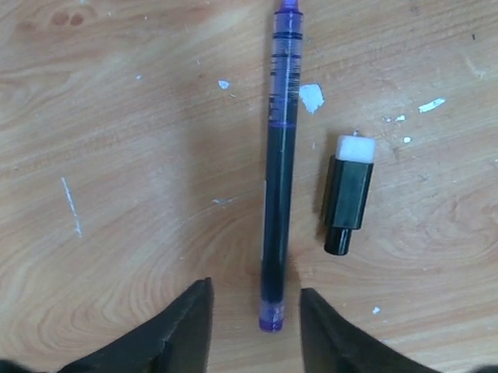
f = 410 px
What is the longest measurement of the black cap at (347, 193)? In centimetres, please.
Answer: 4.1 cm
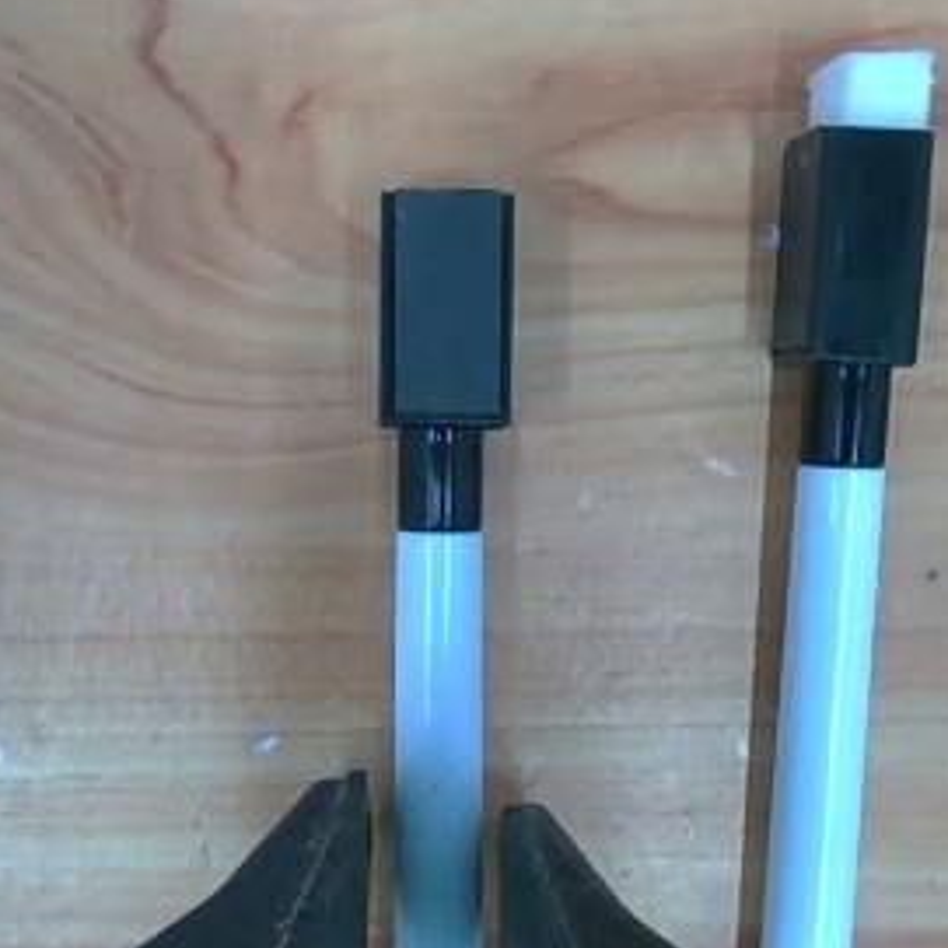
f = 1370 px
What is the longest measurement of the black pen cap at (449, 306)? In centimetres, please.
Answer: 2.2 cm
